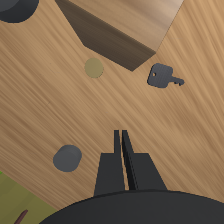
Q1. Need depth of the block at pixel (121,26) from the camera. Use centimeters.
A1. roughly 4.7 centimeters

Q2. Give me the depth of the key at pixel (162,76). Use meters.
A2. roughly 0.107 meters

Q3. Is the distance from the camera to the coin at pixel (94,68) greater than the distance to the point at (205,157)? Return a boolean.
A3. false

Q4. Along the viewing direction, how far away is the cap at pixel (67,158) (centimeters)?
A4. roughly 12.2 centimeters

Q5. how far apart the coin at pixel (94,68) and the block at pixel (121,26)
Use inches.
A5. roughly 2.5 inches

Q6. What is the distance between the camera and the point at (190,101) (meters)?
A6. roughly 0.118 meters

